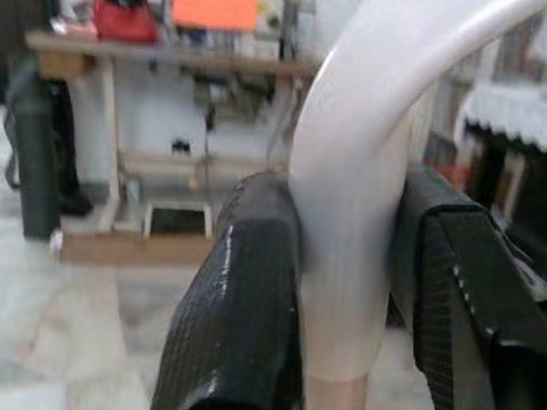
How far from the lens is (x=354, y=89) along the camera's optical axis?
7.2 cm

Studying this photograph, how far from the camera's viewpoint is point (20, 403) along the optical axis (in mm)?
1112

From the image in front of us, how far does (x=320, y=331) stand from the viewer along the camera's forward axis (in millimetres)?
98

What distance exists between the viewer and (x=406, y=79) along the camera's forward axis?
0.220 ft

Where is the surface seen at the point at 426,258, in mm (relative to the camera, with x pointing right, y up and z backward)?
(23, -8, -73)

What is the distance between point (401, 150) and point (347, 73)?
0.015 metres

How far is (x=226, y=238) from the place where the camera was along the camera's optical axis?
0.069m

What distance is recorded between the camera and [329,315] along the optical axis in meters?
0.095

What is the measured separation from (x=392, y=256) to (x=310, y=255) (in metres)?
0.015

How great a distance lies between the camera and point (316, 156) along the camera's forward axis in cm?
7.9

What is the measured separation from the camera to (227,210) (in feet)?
0.287

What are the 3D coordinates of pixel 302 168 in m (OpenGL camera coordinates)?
(0.005, 0.006, -0.082)

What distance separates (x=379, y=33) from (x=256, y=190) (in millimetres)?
32

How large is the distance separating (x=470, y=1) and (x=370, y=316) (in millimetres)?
60

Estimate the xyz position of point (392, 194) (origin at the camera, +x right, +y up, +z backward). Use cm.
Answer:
(2.0, 0.2, -8.1)

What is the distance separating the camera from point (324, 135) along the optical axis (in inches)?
3.01
